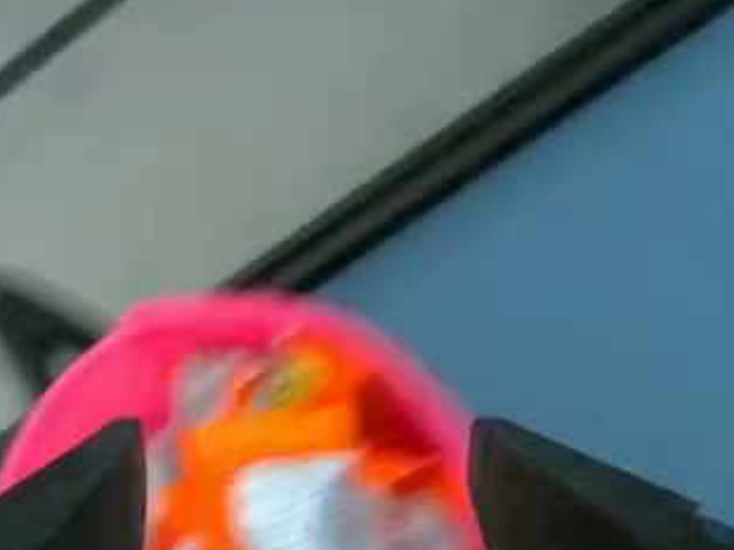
- Which has the lower depth value, the surface at (307, 300) or the surface at (319, 324)?
- The surface at (319, 324).
- Quick one: depth of the surface at (341, 544)? (Unit: cm)
- About 17.9cm.
- Looking at this photo, what's the depth of the surface at (291, 156)? (Unit: cm)
- About 132.3cm.
- When you look at this picture and think about how far things are from the camera, which would you say is nearer, the surface at (310, 93) or the surface at (456, 352)?
- The surface at (456, 352).
- Camera distance of the surface at (114, 336)? (Unit: cm)
- About 22.1cm.
